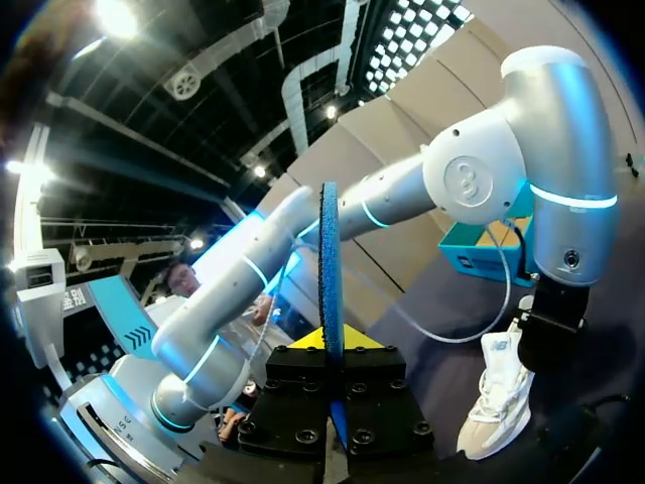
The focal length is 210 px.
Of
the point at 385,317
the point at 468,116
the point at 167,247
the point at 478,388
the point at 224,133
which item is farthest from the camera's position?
the point at 167,247

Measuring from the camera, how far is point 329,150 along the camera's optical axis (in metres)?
1.782

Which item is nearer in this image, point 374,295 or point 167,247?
point 374,295

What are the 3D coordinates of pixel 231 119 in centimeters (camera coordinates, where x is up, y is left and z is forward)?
(317.1, 261.4, 406.6)

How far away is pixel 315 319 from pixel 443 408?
6.206 feet

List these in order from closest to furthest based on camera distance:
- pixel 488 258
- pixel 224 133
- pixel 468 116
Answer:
pixel 488 258, pixel 468 116, pixel 224 133

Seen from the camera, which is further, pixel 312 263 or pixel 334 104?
pixel 334 104

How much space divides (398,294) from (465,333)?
1.571 m

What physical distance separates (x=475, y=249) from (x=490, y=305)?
16.7 centimetres

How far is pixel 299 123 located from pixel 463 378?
6.833 m

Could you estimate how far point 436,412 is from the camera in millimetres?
339

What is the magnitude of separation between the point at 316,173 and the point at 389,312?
1.400 m

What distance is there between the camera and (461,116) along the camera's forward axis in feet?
5.501

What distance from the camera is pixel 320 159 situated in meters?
1.809

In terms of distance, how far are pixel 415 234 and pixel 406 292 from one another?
42.03 inches

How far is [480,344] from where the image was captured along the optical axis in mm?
405

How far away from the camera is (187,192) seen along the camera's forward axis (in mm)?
4439

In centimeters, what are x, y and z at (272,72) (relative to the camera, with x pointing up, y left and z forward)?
(410.2, 150.7, 351.7)

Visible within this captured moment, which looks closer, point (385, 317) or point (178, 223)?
point (385, 317)

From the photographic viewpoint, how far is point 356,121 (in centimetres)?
171.9

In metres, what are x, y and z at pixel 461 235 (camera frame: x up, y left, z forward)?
(0.049, -0.479, 0.723)

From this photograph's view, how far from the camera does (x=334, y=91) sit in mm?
5408

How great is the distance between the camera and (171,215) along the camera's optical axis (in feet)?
15.320
